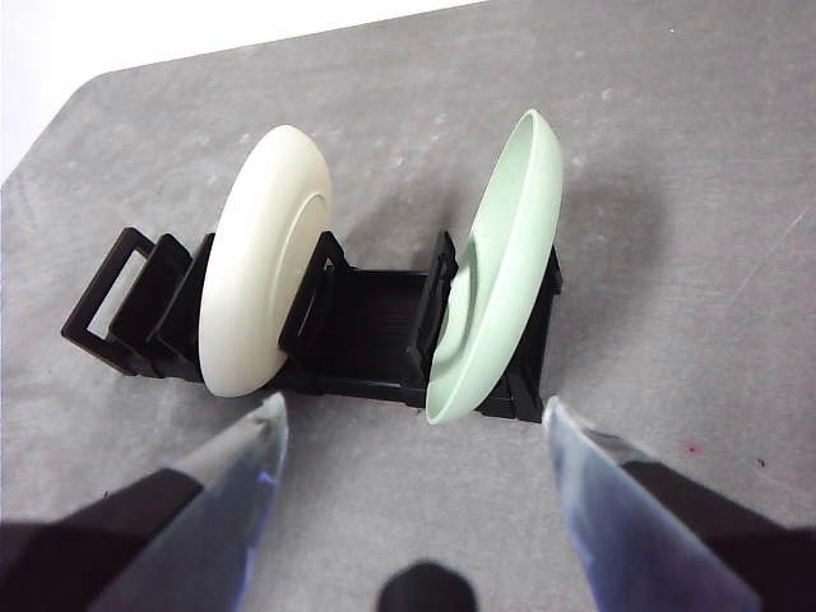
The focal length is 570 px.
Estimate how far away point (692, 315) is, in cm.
39.7
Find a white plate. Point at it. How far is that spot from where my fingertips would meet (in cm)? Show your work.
Where the fingertips would meet: pixel (417, 415), depth ≈ 13.4 cm
White plate: pixel (276, 216), depth ≈ 34.4 cm
Ahead = object depth − fingertip depth = 34.4 − 13.4 = 21.0 cm
Right of the fingertips ≈ -8.5 cm
Down from the fingertips ≈ -7.9 cm
Straight-line distance = √(ahead² + right² + down²) = √(21.0² + (-8.5)² + (-7.9)²) = 24.0 cm
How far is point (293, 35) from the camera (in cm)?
81.2
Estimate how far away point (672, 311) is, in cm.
40.3
